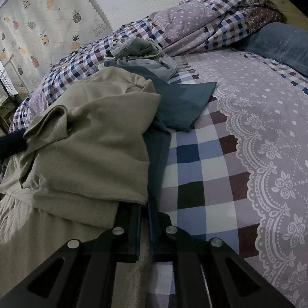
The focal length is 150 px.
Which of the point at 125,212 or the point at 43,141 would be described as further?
the point at 43,141

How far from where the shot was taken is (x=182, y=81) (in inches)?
10.51

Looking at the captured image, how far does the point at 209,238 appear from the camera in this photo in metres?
0.087

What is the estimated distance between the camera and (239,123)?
150mm

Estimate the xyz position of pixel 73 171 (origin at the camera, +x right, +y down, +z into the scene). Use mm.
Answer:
(-73, 15, 118)

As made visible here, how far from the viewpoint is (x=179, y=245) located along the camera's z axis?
6.3 centimetres

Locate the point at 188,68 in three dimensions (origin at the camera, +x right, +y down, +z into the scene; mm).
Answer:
(99, -241, 351)

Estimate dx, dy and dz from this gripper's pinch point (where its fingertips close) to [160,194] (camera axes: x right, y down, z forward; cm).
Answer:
(1.4, -0.9, 0.2)

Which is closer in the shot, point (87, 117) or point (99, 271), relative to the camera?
point (99, 271)

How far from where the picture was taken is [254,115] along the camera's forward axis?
150 millimetres

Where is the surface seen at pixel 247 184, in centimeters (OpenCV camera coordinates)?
(7.9, 2.4, 10.3)

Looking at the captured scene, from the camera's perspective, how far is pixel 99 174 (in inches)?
4.64

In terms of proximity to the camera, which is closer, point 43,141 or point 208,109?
point 43,141

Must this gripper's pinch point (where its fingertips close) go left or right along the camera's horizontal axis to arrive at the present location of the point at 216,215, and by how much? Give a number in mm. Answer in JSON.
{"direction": "right", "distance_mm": 56}

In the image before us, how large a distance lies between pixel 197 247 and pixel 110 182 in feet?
0.274

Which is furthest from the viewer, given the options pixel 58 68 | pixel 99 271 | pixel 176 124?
pixel 58 68

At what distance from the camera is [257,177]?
0.102 m

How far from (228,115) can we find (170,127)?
0.079 m

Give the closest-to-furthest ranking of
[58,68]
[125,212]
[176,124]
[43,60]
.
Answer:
1. [125,212]
2. [176,124]
3. [58,68]
4. [43,60]

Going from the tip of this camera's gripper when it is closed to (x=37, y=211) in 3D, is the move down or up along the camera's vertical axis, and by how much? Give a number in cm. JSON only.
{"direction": "down", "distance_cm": 2.8}

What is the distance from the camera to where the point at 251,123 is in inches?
5.64

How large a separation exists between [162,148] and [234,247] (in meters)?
0.123

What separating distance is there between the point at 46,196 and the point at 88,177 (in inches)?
2.66

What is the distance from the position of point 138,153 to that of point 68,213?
91 mm

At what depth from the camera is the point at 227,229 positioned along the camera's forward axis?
0.282 ft

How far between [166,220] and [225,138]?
106mm

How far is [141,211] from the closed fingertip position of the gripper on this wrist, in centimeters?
2.4
